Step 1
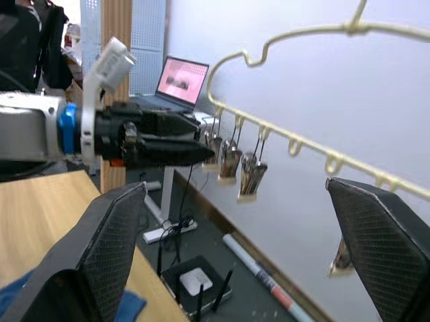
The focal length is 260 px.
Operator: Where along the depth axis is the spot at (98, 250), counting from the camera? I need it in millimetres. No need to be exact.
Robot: 64
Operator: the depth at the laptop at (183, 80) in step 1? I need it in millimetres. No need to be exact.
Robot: 1422
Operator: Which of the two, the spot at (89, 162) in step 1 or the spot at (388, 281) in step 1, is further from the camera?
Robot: spot at (89, 162) in step 1
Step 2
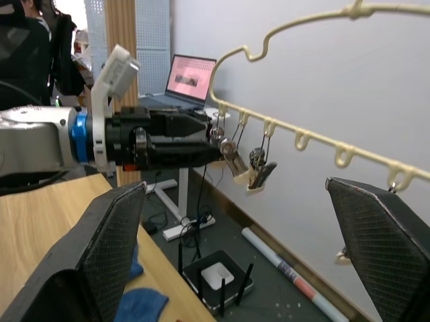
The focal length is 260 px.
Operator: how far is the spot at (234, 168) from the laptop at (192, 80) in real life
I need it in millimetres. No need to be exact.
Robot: 1243
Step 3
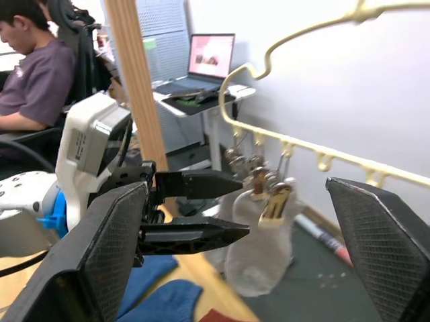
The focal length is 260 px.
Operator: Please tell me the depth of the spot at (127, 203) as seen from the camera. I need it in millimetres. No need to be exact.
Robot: 83
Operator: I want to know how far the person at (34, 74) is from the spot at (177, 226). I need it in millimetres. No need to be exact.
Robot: 1102
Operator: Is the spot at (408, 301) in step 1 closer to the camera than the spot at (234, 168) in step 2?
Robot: yes
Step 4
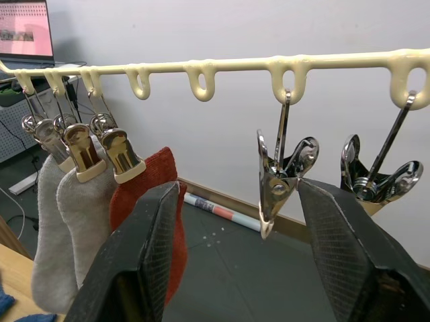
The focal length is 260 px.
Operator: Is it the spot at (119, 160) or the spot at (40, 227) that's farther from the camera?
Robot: spot at (40, 227)
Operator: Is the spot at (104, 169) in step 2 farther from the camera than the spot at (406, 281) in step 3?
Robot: yes
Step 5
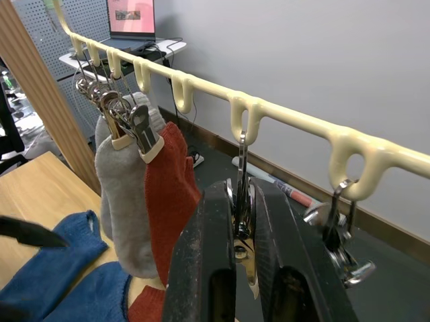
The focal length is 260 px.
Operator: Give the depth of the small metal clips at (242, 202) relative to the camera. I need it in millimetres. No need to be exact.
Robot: 94
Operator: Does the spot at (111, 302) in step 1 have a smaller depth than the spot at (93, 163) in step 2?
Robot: yes
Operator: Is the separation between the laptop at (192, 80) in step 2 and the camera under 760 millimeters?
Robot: no
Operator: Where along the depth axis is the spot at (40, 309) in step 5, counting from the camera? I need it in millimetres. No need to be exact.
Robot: 291
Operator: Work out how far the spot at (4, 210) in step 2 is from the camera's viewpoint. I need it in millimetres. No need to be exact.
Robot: 458
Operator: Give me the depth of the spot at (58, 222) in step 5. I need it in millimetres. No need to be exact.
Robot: 394
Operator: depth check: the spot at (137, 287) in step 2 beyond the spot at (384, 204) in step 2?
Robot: yes
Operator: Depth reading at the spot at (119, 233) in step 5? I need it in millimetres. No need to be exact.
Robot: 220
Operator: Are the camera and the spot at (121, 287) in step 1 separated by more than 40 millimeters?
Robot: yes
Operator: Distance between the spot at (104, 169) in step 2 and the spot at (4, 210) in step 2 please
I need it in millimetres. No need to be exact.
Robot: 357
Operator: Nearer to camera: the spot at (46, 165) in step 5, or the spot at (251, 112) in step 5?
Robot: spot at (251, 112) in step 5
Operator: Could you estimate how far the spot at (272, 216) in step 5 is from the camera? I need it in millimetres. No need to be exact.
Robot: 72
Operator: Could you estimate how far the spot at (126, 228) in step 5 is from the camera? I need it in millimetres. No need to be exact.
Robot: 218
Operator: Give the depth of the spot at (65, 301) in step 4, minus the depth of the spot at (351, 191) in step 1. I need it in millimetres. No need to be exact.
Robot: 139
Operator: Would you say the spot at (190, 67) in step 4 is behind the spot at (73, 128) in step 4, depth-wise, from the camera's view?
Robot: no
